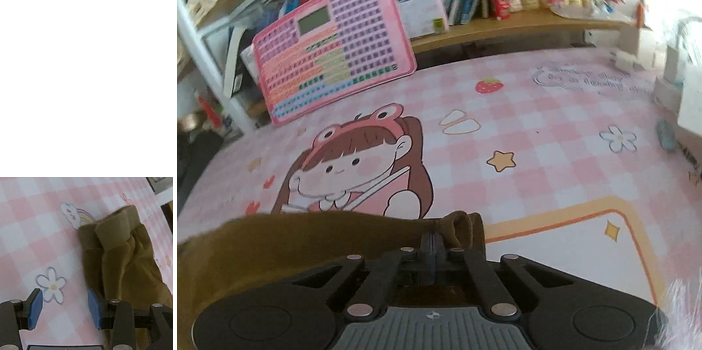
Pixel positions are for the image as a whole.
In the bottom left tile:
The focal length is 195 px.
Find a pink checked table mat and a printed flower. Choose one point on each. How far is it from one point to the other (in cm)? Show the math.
Pink checked table mat: at (4, 196), depth ≈ 19.3 cm
Printed flower: at (51, 284), depth ≈ 19.9 cm
Offset across the image ≈ 10.6 cm
Depth offset = 19.9 − 19.3 = 0.6 cm
Total distance = √(offset across the image² + depth offset²) = √(10.6² + 0.6²) = 10.6 cm
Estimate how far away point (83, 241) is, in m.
0.243
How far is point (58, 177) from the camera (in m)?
0.267
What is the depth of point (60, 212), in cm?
24.5
